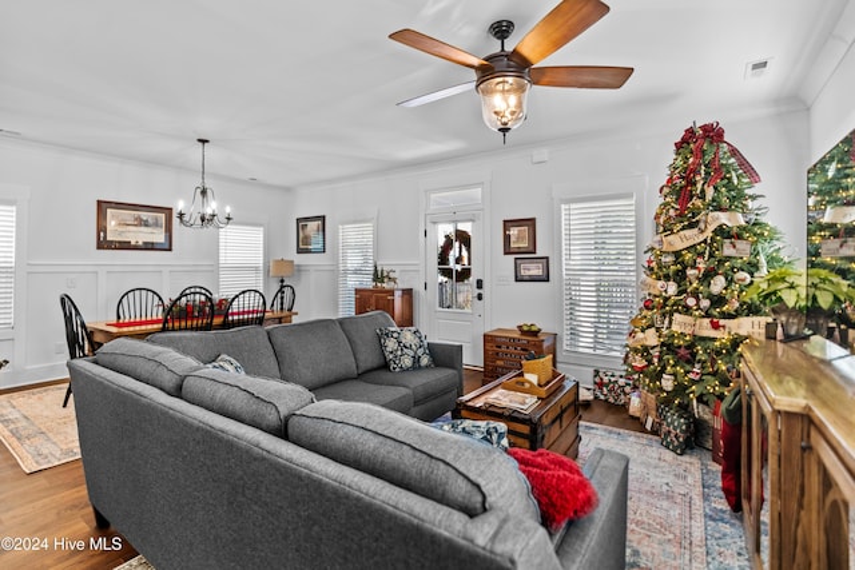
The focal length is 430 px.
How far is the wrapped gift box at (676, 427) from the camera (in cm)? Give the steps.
Edge pixels: (676, 407), (676, 454)
Physical size: about 33.1 cm
Size in the image = 454 - 407 = 47 px
Depth = focal length * physical size / size in the image = 430 * 33.1 / 47 = 302.8 cm
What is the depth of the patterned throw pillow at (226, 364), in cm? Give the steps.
Edge pixels: (207, 363), (245, 372)
Physical size: about 21.2 cm
Size in the image = sqrt((245 - 207)^2 + (372 - 363)^2) = 39 px
Depth = focal length * physical size / size in the image = 430 * 21.2 / 39 = 233.7 cm
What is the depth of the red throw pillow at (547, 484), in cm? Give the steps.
Edge pixels: (510, 447), (553, 532)
Physical size: about 22.4 cm
Size in the image = sqrt((553 - 510)^2 + (532 - 447)^2) = 95 px
Depth = focal length * physical size / size in the image = 430 * 22.4 / 95 = 101.4 cm
